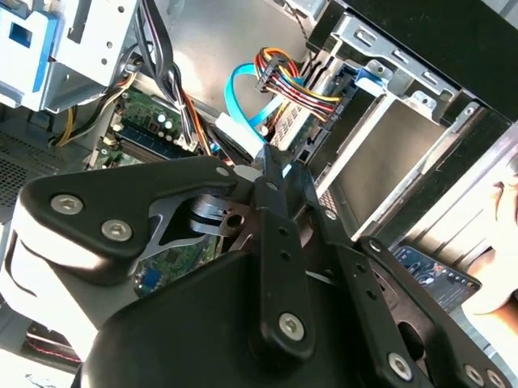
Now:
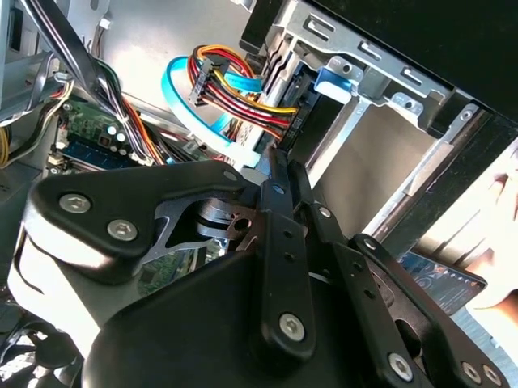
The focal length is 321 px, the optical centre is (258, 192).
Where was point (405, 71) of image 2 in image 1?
[425, 73]
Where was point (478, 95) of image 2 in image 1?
[480, 95]
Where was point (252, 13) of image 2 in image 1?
[318, 23]
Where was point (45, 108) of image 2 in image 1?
[107, 95]
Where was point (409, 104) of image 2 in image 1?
[425, 101]
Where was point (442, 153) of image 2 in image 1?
[449, 140]
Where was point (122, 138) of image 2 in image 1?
[169, 126]
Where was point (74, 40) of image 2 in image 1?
[164, 36]
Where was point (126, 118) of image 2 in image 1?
[183, 105]
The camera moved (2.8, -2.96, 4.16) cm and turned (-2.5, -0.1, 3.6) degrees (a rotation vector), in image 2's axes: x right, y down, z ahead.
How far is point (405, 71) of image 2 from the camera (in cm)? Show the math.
In image 1: (425, 73)
Lens distortion: small
With the camera's turn undone = (425, 73) rotated by (2.5, 0.1, -3.6) degrees = (420, 46)
Parallax in y = 46 - 71 = -25 px
Pixels from centre = 46 - 192 = -146 px
Depth = (focal length · move down - pixels from centre · move ahead) / parallax = (321 · (-2.96) - (-146) · 4.16) / (-25) = (-950.16 - (-607.36)) / (-25) = -342.8 / (-25) = 13.7 cm
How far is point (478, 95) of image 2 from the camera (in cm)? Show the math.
In image 1: (480, 95)
Lens distortion: small
With the camera's turn undone = (480, 95) rotated by (2.5, 0.1, -3.6) degrees = (477, 65)
Parallax in y = 65 - 95 = -30 px
Pixels from centre = 65 - 192 = -127 px
Depth = (focal length · move down - pixels from centre · move ahead) / parallax = (321 · (-2.96) - (-127) · 4.16) / (-30) = (-950.16 - (-528.32)) / (-30) = -421.84 / (-30) = 14.1 cm
